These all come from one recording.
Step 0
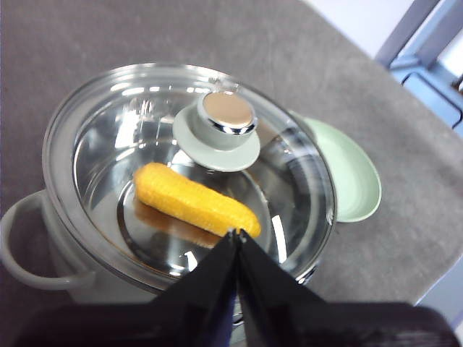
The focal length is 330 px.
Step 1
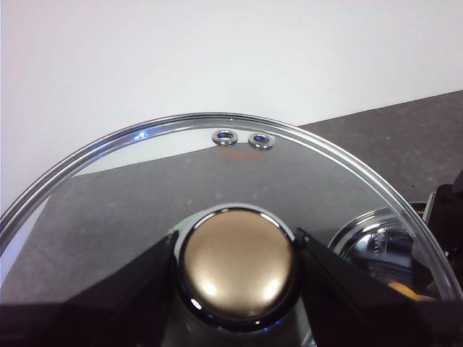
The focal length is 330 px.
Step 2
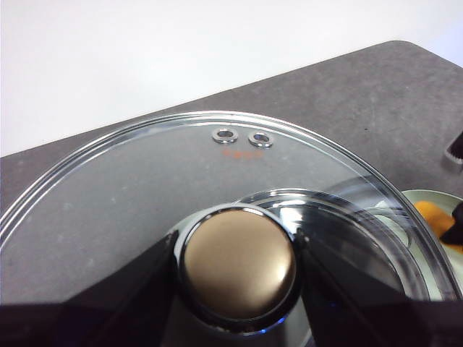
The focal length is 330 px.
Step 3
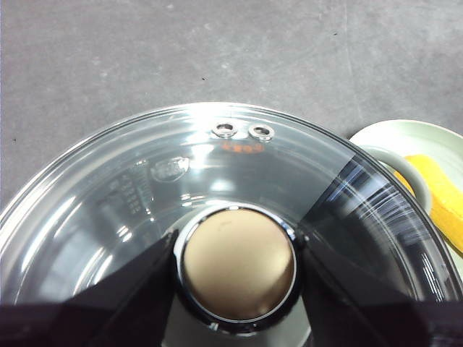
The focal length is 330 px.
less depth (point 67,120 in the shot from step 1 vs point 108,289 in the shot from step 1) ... point 108,289 in the shot from step 1
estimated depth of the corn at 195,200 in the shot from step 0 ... 0.30m
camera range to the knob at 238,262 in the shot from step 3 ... 0.11m
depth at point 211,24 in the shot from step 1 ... 0.68m
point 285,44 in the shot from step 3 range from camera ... 0.48m
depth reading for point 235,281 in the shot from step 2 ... 0.10m
